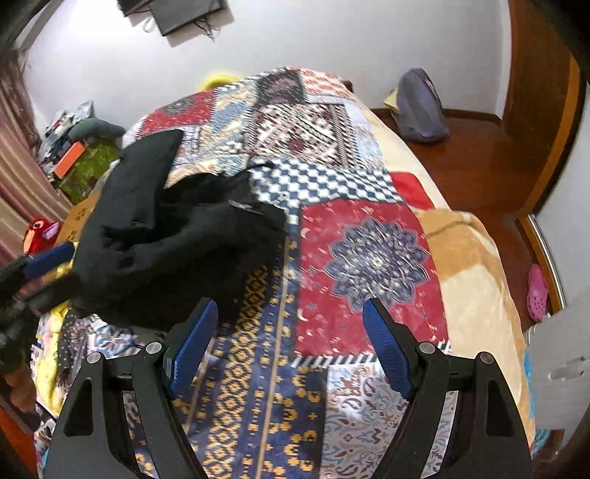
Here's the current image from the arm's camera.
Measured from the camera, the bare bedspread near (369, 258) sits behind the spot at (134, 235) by 68 mm.
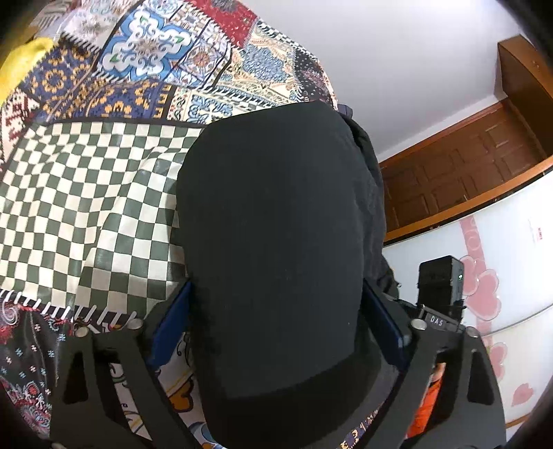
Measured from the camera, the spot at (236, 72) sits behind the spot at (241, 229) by 226 mm.
